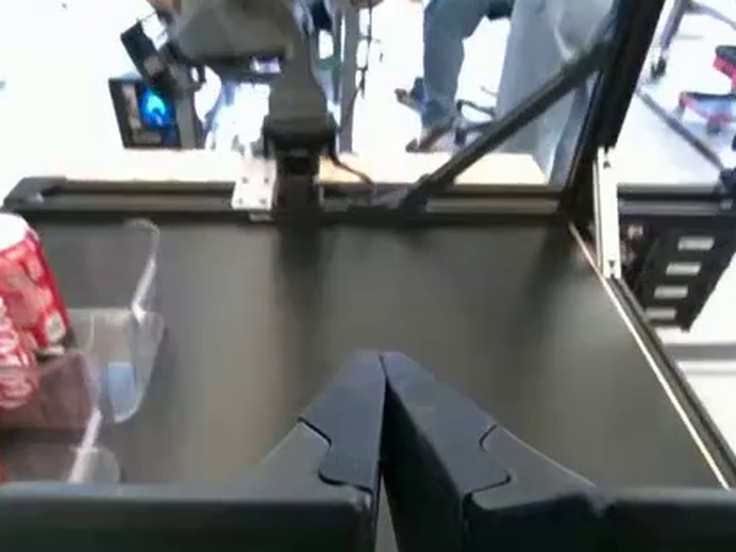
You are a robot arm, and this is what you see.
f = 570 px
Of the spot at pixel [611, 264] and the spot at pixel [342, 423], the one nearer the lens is the spot at pixel [342, 423].
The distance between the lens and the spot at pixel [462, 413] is 7.9 cm.
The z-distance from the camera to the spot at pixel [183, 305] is 59.7 cm.
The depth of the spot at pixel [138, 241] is 67.8 cm.
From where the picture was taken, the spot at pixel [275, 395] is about 51.5 cm away.
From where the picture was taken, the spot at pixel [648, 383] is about 55.5 cm away.
